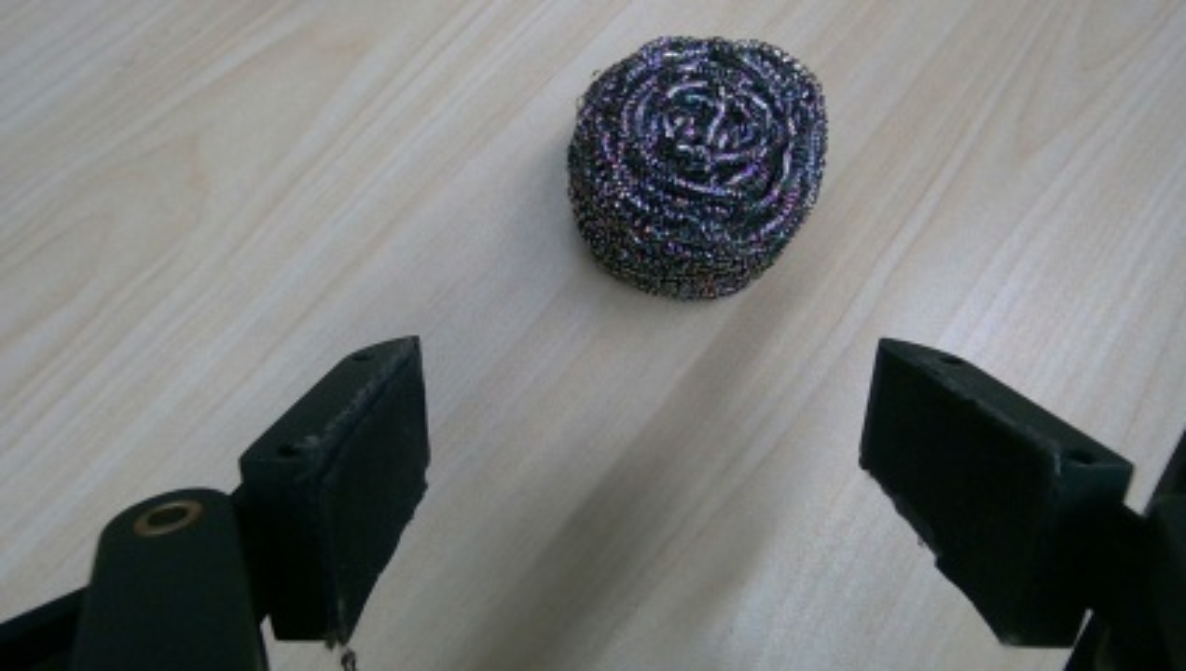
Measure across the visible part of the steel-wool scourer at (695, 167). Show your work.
Real size ≈ 5.4 cm
Edges: (568, 151), (821, 183)
Size in pixels = √((821 − 568)² + (183 − 151)²) = 255 px
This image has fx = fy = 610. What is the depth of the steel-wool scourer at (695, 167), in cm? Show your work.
Depth = focal length × real size ÷ size in pixels = 610 × 5.4 ÷ 255 = 12.9 cm
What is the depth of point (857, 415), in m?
0.149
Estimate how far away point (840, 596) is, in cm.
13.8
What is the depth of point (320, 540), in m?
0.065
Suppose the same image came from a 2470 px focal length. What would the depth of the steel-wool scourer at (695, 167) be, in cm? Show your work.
Depth = focal length × real size ÷ size in pixels = 2470 × 5.4 ÷ 255 = 52.3 cm
